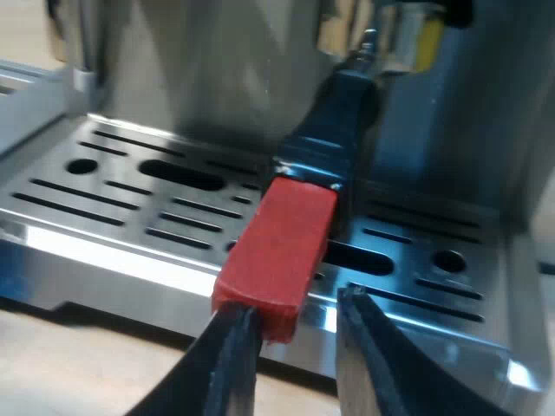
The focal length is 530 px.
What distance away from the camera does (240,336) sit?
9.8cm

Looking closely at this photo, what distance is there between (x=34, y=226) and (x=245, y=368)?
21.2 centimetres

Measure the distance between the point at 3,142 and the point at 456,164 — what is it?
287 mm

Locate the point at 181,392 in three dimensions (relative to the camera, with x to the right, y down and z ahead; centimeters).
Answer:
(-1.5, 2.5, 7.5)

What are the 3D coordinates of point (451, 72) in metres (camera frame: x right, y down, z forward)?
(0.092, -0.080, 0.295)

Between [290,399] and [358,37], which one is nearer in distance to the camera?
[358,37]

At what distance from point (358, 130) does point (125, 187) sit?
177 mm

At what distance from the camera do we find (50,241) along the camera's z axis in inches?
10.59

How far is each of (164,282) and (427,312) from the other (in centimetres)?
12.7

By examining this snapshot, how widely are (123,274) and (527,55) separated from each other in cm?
23.6

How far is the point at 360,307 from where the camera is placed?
102mm

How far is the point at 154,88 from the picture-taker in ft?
1.131

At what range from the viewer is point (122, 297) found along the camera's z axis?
0.868 feet

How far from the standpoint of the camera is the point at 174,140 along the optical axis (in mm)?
357

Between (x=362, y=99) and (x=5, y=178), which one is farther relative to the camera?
(x=5, y=178)

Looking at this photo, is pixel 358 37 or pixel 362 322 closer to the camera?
pixel 362 322

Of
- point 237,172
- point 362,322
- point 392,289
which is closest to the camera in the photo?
point 362,322

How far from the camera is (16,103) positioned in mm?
392

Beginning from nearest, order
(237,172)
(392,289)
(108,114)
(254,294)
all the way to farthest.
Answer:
1. (254,294)
2. (392,289)
3. (237,172)
4. (108,114)

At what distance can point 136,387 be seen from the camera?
269mm

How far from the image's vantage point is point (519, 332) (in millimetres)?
251

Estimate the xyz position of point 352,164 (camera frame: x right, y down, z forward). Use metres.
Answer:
(0.021, -0.017, 0.164)

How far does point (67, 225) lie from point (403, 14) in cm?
19.3
